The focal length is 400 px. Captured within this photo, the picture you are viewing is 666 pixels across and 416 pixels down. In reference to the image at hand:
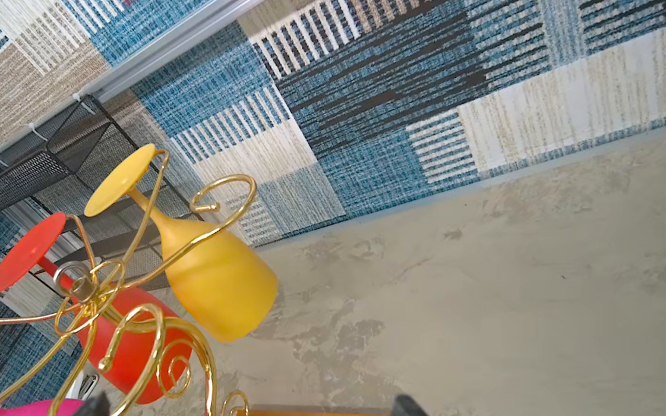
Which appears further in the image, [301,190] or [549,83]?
[301,190]

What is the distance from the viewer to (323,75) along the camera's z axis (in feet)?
1.884

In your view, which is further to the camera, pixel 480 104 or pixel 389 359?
pixel 480 104

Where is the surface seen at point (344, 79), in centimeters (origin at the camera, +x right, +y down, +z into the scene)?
(1.1, -17.0, 57.7)

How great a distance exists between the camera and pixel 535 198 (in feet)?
1.880

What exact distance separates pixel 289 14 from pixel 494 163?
35.9 cm

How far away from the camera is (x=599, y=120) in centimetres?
59.9

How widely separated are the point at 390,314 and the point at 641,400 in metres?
0.230

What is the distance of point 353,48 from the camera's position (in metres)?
0.549

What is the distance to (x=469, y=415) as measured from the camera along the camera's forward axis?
0.427 metres

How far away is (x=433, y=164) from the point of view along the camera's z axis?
0.654m

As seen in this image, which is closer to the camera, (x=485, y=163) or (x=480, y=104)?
(x=480, y=104)

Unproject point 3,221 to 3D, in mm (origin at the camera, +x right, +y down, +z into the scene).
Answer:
(-705, 28, 736)

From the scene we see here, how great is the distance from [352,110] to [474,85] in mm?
159

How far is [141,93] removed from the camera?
0.597 m

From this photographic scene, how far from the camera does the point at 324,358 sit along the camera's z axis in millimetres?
532

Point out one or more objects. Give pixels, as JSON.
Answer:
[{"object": "gold wire wine glass rack", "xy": [116, 314]}]

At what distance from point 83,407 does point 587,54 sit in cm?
62.2
